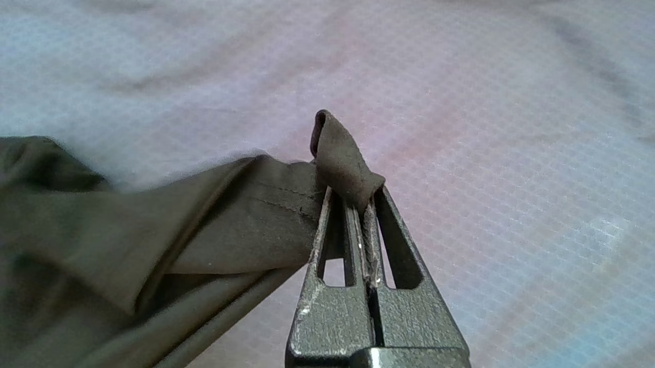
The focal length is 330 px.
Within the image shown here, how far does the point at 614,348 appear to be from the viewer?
0.726ft

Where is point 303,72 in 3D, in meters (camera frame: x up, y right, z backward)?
(0.089, -0.019, -0.256)

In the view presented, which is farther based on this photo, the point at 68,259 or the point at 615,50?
the point at 615,50

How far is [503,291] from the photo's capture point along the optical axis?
0.226 m

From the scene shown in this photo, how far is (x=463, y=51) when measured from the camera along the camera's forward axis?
0.855ft

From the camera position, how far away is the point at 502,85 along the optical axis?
0.843 feet

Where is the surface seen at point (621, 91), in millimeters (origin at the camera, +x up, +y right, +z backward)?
(76, 234, -259)

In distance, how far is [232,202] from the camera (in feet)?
0.678

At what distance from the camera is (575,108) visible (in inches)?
10.08

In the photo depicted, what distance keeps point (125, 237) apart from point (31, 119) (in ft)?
0.434

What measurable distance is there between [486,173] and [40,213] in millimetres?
295

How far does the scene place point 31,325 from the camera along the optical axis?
0.634 feet

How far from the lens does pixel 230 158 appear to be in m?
0.238

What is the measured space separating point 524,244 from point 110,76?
0.331 m

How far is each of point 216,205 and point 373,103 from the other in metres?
0.137

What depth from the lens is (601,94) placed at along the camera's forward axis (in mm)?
258

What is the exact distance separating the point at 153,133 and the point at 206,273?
116mm

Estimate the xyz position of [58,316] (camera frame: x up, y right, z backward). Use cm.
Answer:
(-7.7, -16.0, -19.5)

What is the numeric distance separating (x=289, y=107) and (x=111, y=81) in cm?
13.7
